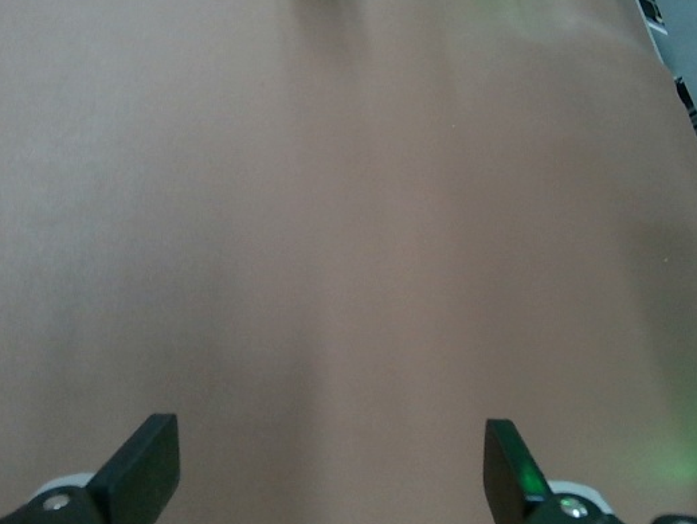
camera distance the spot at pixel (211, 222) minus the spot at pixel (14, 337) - 0.081 m
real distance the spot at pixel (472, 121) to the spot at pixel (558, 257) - 0.176 m
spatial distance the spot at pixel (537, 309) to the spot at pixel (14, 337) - 0.431 m
